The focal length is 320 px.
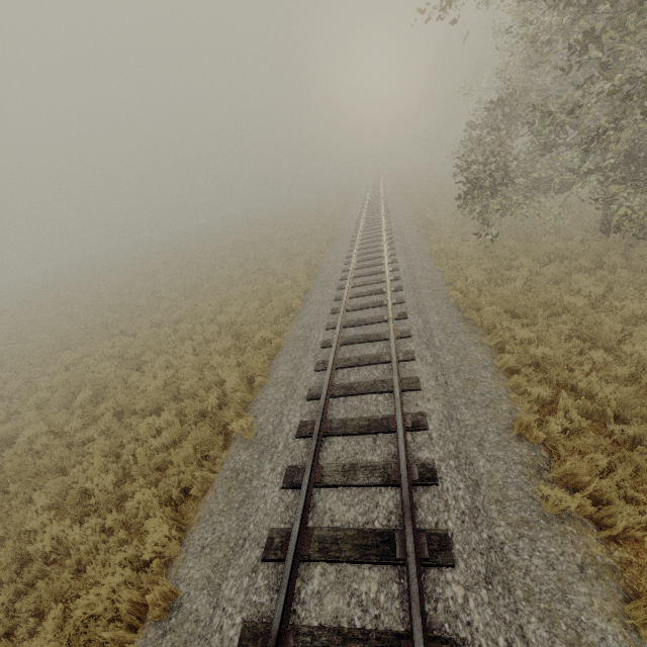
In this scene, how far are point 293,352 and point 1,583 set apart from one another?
288 inches

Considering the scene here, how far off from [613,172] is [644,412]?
9410 mm

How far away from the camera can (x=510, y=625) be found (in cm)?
338

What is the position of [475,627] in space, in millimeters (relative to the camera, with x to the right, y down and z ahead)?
(1583, 3160, 3365)

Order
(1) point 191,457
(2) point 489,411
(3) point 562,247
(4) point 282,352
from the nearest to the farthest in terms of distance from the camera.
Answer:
(2) point 489,411 → (1) point 191,457 → (4) point 282,352 → (3) point 562,247

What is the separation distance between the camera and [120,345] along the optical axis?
1430cm

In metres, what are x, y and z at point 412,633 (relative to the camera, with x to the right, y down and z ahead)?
(0.90, 3.13, 3.27)

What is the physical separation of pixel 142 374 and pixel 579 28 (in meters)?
15.6

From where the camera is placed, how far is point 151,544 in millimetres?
5180

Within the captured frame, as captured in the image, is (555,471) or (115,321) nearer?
(555,471)

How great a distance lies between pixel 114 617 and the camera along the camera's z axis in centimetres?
464

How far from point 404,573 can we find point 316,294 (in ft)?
34.5

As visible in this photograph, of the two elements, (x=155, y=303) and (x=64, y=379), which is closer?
(x=64, y=379)

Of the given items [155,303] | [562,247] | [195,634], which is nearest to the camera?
[195,634]

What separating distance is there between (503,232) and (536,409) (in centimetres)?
1242

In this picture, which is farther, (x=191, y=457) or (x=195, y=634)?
(x=191, y=457)

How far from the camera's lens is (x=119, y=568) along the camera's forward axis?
16.3 ft

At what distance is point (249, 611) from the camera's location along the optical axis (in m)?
3.96

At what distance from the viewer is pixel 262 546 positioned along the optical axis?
4.62 metres

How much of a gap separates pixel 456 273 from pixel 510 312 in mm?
3542

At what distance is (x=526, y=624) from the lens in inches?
134

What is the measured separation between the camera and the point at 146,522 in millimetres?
5535

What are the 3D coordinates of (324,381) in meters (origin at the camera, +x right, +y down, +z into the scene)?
(0.01, 1.39, 7.74)
